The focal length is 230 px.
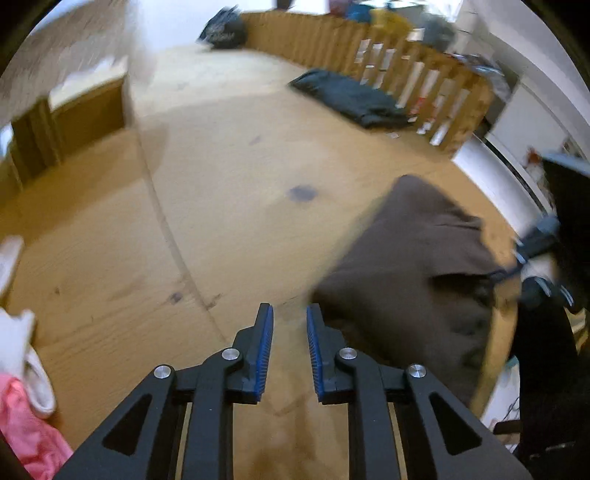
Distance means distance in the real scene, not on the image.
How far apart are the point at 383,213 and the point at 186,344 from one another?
0.817 ft

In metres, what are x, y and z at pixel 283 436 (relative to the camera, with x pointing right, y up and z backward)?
(-0.006, -0.139, -0.129)

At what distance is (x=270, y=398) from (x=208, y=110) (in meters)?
0.45

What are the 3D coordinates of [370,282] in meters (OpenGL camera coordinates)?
(0.068, -0.026, -0.186)

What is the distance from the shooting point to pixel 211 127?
316 mm

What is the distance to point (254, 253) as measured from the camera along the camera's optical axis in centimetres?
20.9

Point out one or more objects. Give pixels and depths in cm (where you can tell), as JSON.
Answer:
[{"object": "brown garment", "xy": [413, 266]}, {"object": "wooden slat railing", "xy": [417, 73]}, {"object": "wooden table", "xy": [206, 228], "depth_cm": 21.2}, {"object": "dark folded garment", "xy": [350, 96], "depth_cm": 46.8}]

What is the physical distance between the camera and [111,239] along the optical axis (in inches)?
7.10

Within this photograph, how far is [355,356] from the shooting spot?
81 millimetres

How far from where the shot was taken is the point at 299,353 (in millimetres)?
169

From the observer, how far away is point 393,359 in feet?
0.53

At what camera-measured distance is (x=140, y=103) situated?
1.135ft

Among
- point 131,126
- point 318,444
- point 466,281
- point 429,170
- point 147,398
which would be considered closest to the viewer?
point 147,398

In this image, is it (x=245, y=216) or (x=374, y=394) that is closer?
(x=374, y=394)

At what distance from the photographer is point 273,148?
0.31 meters

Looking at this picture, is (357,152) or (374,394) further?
(357,152)

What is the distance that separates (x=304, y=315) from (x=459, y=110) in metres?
0.69

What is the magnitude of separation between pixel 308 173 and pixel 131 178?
0.23 metres
